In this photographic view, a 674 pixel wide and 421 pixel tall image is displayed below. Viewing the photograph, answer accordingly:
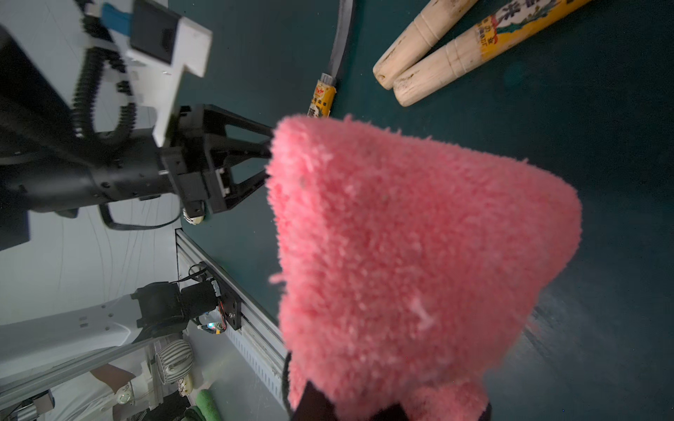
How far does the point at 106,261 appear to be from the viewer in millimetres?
607

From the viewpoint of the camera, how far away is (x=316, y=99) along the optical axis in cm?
25.9

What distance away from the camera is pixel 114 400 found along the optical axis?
3.206 ft

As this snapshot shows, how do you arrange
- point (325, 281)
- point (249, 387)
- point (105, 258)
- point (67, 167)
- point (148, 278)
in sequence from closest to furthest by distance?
1. point (325, 281)
2. point (67, 167)
3. point (249, 387)
4. point (105, 258)
5. point (148, 278)

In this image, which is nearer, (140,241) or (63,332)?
(63,332)

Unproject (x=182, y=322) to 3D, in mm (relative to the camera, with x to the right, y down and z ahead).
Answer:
(-306, 208, 448)

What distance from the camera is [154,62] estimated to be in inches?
6.58

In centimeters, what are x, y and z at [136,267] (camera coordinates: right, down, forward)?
(-57.7, 16.0, 65.9)

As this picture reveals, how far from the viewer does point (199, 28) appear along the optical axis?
169 mm

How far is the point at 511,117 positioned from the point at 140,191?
30.3 centimetres

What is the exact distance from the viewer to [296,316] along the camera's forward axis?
0.06 m

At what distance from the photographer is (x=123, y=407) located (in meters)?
1.01

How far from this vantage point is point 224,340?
0.54 meters

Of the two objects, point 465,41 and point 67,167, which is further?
point 67,167

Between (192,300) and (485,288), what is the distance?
55.5 centimetres

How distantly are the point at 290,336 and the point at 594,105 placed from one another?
0.657 ft

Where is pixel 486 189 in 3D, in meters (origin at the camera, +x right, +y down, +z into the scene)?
(0.039, -0.004, 0.064)

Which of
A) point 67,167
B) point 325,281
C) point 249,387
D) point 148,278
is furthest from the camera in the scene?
point 148,278

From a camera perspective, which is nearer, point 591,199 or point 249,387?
point 591,199

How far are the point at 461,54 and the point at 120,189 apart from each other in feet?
0.94

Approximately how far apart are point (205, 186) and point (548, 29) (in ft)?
0.89

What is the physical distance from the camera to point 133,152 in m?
0.19

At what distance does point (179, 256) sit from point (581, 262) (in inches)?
33.80
